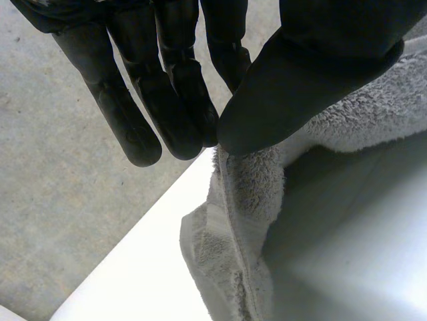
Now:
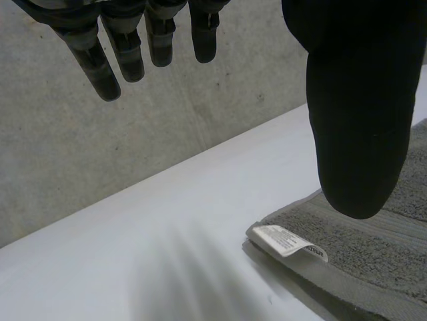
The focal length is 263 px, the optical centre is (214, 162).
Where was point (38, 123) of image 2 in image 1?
[45, 188]
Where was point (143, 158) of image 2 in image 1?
[148, 183]
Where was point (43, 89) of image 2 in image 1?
[38, 156]
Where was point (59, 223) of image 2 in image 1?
[99, 268]
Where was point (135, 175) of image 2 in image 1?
[147, 200]
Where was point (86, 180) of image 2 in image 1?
[106, 221]
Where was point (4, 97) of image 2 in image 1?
[8, 177]
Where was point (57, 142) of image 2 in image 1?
[69, 198]
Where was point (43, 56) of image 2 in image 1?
[27, 128]
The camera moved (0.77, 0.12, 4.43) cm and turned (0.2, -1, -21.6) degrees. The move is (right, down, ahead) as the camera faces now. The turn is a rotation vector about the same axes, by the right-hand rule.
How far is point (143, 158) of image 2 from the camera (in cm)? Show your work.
Same point in image 1: (148, 183)
Lens distortion: small
Corrected for the turn = (148, 183) rotated by (-0.2, 1, 21.6) degrees = (150, 159)
Shift in x = 150 − 143 = 7 px, too small to triangulate
Depth ≈ 66.1 cm
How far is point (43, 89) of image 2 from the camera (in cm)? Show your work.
Same point in image 1: (38, 156)
Lens distortion: small
Corrected for the turn = (38, 156) rotated by (-0.2, 1, 21.6) degrees = (59, 94)
Shift in x = 59 − 43 = 16 px
Pixels from centre = 59 − 214 = -155 px
Depth = (focal length × move right − pixels from centre × move ahead) ÷ shift = (263 × 0.77 − (-155) × 4.43) ÷ 16 = (202.51 − (-686.65)) ÷ 16 = 889.16 ÷ 16 = 55.6 cm
